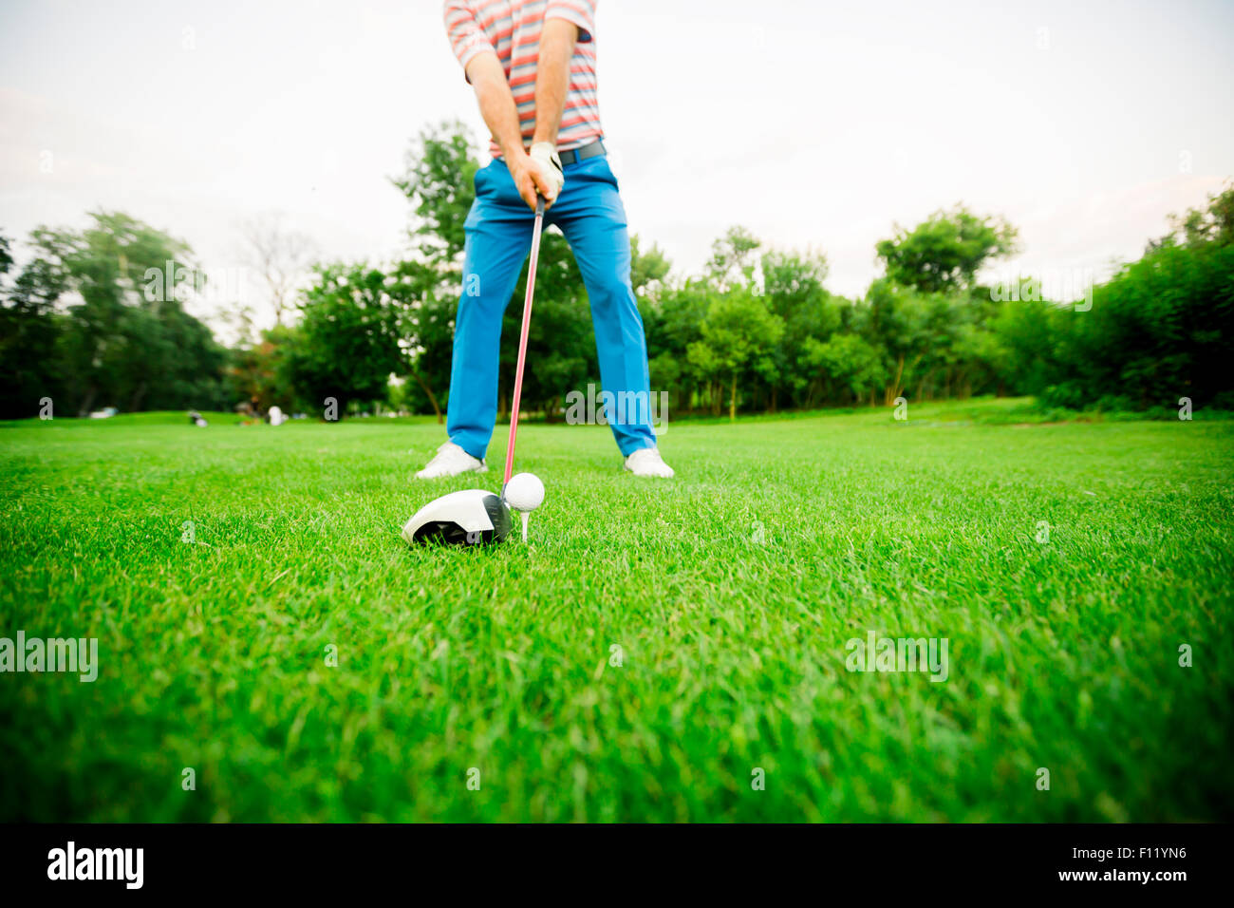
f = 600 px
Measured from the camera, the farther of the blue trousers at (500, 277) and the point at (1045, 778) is the blue trousers at (500, 277).
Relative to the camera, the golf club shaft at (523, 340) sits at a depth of 1624 mm.
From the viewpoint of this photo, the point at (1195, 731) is 666 mm away.
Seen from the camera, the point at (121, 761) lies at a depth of 646 mm.
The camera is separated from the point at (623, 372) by 2221 mm.
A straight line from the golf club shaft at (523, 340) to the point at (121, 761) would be 1204 mm long.
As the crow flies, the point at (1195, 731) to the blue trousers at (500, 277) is 2086 mm.
